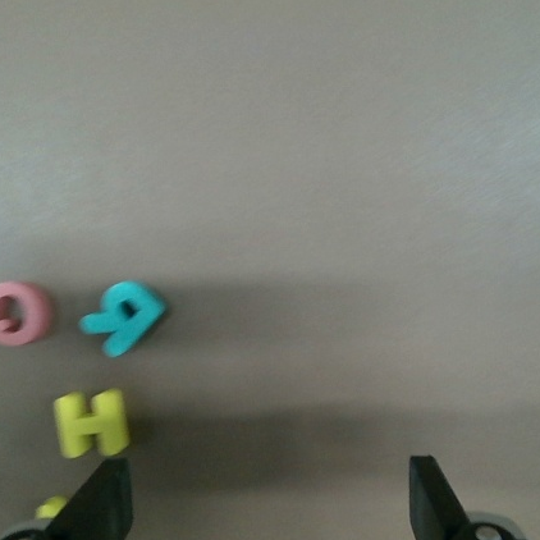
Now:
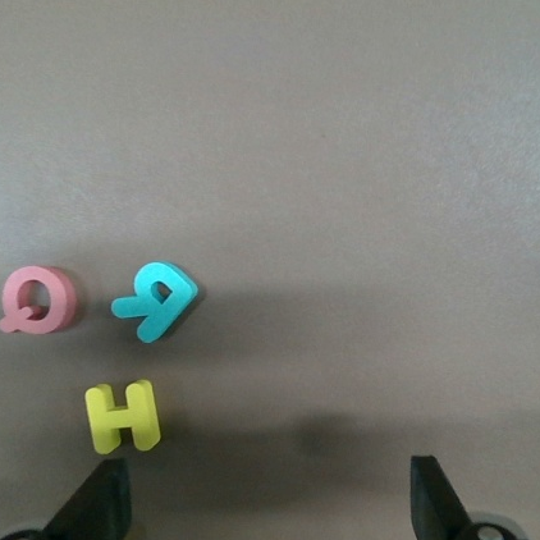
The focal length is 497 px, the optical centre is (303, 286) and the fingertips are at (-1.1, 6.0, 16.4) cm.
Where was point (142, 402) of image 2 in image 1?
[111, 410]
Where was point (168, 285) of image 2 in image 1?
[136, 304]
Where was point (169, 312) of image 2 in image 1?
[136, 328]
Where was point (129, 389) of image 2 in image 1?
[98, 398]
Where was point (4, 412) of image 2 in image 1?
out of view
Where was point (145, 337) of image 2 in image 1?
[112, 351]
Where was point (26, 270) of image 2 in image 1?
[1, 286]
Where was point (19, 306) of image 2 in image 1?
out of view
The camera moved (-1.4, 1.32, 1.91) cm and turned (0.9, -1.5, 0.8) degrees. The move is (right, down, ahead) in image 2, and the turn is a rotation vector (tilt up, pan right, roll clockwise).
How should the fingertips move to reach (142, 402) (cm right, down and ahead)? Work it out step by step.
Match in image 1: (111, 410)
Lens distortion: small
Corrected for the turn = (111, 410) rotated by (-0.9, 1.5, -0.8) degrees = (127, 420)
Shift in y = 420 − 402 = 18 px
Pixels from centre = 420 − 286 = 134 px
Depth = (focal length × move down − pixels from centre × move ahead) / shift = (497 × 1.32 − 134 × 1.91) / 18 = (656.04 − 255.94) / 18 = 400.1 / 18 = 22.2 cm
Right of the camera = (x − centre x) × depth / focal length = (142 − 303) × 22.2 / 497 = -7.2 cm
Down from the camera = (y − centre y) × depth / focal length = (402 − 286) × 22.2 / 497 = 5.2 cm
Offset = (right, down, depth) − fingertips = (-7.2, 5.2, 22.2) − (-1.1, 6.0, 16.4) = (-6.1, -0.8, 5.8) cm
Between the fingers? no
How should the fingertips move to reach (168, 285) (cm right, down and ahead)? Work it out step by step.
Match in image 1: (136, 304)
Lens distortion: small
Corrected for the turn = (136, 304) rotated by (-0.9, 1.5, -0.8) degrees = (151, 314)
Shift in y = 314 − 285 = 29 px
Pixels from centre = 314 − 286 = 28 px
Depth = (focal length × move down − pixels from centre × move ahead) / shift = (497 × 1.32 − 28 × 1.91) / 29 = (656.04 − 53.48) / 29 = 602.56 / 29 = 20.8 cm
Right of the camera = (x − centre x) × depth / focal length = (168 − 303) × 20.8 / 497 = -5.6 cm
Down from the camera = (y − centre y) × depth / focal length = (285 − 286) × 20.8 / 497 = 0.0 cm
Offset = (right, down, depth) − fingertips = (-5.6, 0.0, 20.8) − (-1.1, 6.0, 16.4) = (-4.5, -6.0, 4.4) cm
Between the fingers? no
